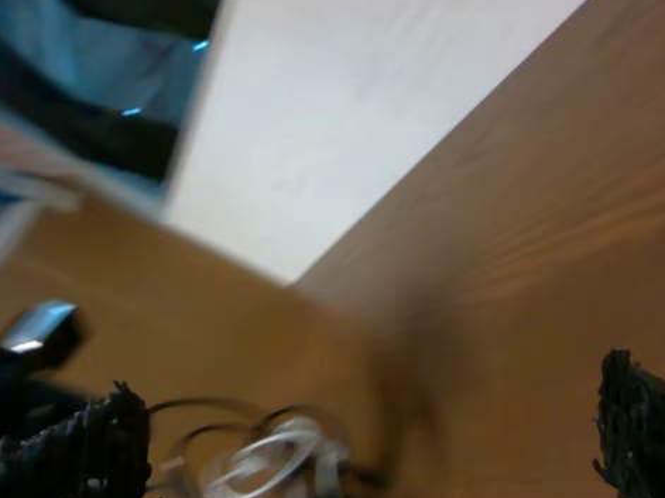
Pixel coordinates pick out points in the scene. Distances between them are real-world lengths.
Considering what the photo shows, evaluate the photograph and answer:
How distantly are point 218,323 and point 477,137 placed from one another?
0.760 metres

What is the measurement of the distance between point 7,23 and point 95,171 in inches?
13.53

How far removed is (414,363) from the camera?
1.450 ft

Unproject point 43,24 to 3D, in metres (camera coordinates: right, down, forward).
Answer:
(-0.505, -0.394, 0.822)

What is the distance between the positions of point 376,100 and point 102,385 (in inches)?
30.07

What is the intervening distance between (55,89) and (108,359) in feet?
1.813

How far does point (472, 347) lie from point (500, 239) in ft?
0.342

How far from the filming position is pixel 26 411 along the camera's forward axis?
0.969 feet

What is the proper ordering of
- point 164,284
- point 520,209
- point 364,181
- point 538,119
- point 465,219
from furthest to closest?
point 164,284 > point 364,181 > point 465,219 > point 538,119 > point 520,209

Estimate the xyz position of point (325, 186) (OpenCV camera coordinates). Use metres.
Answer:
(-0.012, -0.116, 0.858)

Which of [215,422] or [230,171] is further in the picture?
[215,422]

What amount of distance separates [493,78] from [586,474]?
50.1cm

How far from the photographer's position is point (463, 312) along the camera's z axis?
1.330 feet

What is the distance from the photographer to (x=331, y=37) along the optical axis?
61.6 centimetres

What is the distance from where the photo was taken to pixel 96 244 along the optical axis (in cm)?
104.1

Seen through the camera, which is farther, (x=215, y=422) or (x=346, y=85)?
(x=215, y=422)

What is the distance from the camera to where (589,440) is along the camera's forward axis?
87 millimetres

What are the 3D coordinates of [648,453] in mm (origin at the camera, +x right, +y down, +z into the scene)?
(50, 32, 69)

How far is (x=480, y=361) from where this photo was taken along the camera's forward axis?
0.351 metres

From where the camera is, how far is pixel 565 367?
0.899 feet

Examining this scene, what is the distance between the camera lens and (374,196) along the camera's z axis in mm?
841

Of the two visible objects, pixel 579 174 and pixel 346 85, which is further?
pixel 346 85

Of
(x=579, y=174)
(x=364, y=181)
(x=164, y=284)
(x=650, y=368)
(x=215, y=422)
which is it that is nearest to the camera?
(x=650, y=368)
